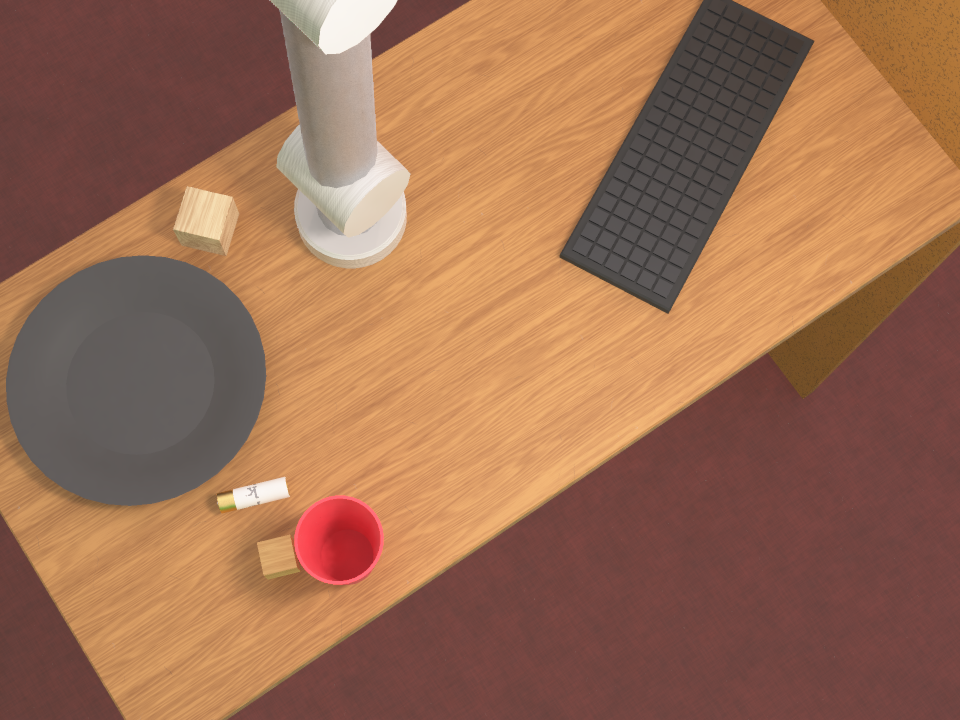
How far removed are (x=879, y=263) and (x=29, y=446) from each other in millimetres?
902

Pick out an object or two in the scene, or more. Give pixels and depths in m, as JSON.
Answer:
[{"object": "plate", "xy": [136, 380], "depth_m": 1.473}, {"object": "keyboard", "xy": [687, 152], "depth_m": 1.539}]

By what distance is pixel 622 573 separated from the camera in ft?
7.52

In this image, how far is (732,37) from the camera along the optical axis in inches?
62.05

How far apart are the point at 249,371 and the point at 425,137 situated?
32.2 cm

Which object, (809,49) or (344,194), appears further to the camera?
(809,49)

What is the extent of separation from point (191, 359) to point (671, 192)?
21.06 inches

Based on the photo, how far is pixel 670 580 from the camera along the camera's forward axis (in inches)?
90.20

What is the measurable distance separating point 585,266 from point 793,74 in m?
0.32

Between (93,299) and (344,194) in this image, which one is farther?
(93,299)

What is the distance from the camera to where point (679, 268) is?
1507mm

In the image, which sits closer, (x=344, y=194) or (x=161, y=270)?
(x=344, y=194)

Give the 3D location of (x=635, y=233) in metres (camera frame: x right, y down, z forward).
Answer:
(0.164, -0.134, 1.513)

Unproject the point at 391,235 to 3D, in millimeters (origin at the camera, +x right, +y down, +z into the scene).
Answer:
(-92, -129, 1488)

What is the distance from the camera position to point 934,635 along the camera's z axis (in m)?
2.28

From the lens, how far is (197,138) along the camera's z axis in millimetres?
2478

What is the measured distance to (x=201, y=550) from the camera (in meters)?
1.43

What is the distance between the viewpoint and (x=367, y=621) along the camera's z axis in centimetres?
142.3
